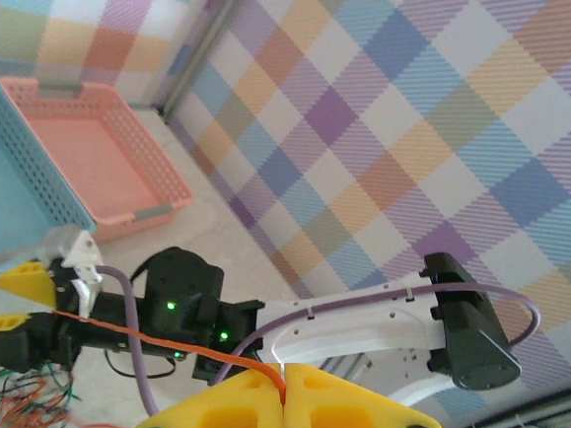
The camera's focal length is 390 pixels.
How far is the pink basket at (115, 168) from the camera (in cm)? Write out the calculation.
True size ≈ 29.6 cm
Edges: (61, 82), (150, 226)
Size in pixels = √((150 − 61)² + (226 − 82)²) = 169 px
Depth = focal length × true size / size in pixels = 390 × 29.6 / 169 = 68.3 cm
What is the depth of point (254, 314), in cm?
40.8
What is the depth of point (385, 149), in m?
0.759
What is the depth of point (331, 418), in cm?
7.2
